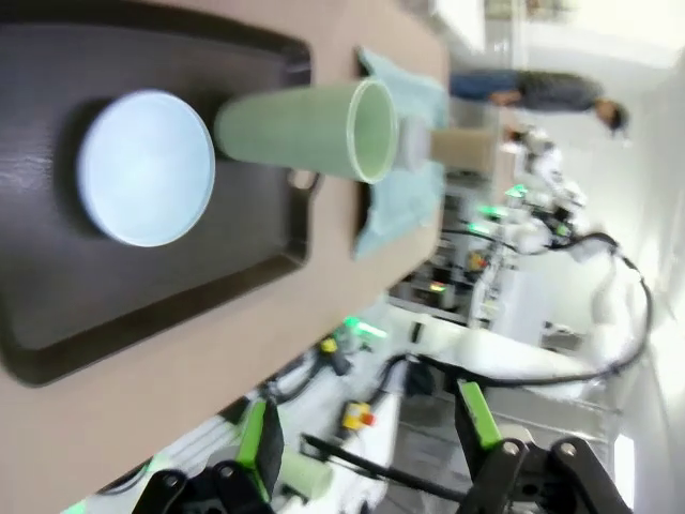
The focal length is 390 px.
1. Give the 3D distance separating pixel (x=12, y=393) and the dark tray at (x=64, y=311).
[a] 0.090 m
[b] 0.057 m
a
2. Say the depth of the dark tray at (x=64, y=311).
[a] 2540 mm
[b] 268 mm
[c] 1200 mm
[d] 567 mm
b
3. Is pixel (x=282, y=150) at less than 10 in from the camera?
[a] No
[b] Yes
a
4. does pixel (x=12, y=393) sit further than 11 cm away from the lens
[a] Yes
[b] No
a
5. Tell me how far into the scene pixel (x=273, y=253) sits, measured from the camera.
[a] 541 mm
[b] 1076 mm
a
